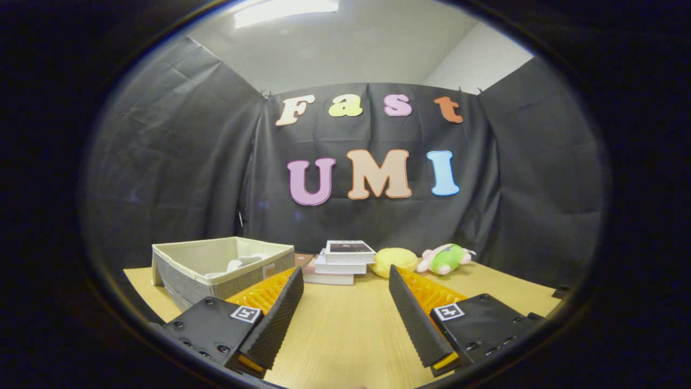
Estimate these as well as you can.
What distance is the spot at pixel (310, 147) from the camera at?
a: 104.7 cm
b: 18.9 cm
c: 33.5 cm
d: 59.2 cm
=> a
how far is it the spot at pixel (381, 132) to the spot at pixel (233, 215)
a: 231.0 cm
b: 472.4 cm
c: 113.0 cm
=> c
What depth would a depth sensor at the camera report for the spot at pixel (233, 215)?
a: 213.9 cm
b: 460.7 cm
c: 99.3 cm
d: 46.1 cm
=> c
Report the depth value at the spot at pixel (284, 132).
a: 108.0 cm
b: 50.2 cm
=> a
